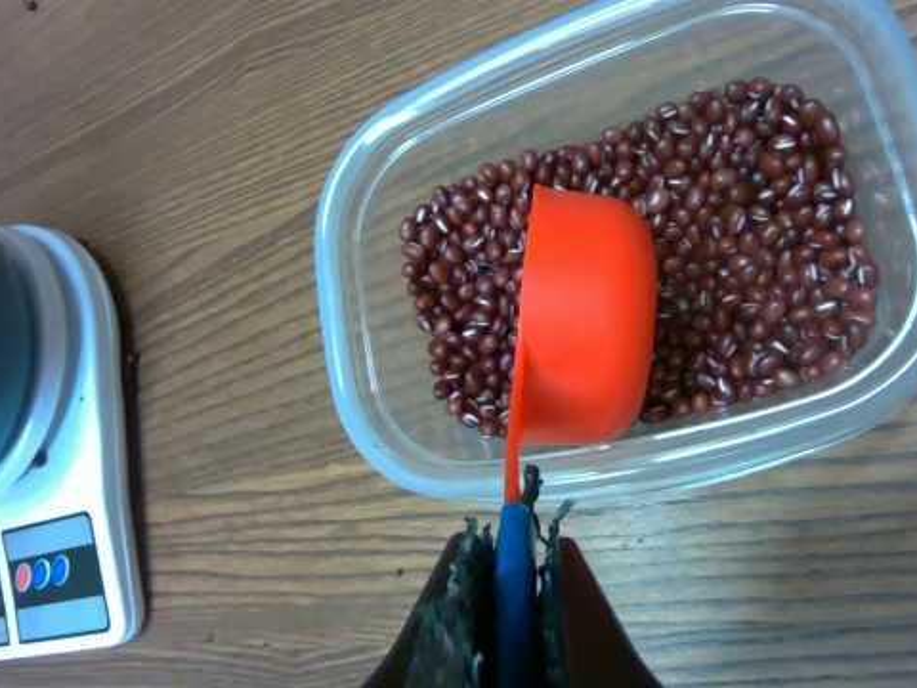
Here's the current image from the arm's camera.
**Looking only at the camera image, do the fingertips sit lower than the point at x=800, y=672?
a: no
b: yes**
a

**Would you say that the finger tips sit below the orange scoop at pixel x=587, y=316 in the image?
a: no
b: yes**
b

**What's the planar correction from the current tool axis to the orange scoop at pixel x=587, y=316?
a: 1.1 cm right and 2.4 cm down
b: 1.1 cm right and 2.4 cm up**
b

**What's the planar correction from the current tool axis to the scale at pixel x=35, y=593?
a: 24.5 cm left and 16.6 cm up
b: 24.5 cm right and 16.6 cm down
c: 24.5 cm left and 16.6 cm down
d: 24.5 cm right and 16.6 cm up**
c

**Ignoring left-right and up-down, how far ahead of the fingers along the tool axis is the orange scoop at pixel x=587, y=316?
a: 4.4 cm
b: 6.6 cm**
a

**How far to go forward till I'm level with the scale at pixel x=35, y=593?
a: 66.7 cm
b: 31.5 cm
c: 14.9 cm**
c

